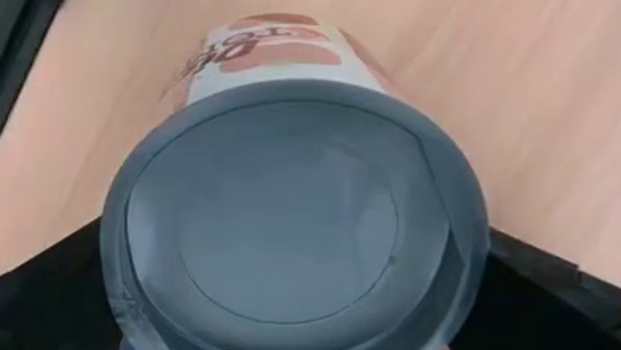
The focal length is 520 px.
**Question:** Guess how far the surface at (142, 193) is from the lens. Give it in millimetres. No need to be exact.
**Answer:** Depth: 83mm.

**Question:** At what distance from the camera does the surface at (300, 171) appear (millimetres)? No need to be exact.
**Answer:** Maybe 87mm.

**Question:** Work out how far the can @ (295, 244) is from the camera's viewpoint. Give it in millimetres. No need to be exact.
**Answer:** 93mm or so.

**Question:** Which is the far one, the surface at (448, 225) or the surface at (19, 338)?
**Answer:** Probably the surface at (448, 225).

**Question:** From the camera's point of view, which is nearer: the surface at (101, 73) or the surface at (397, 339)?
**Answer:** Should be the surface at (397, 339).

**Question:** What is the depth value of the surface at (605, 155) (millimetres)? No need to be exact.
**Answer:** 192mm or so.

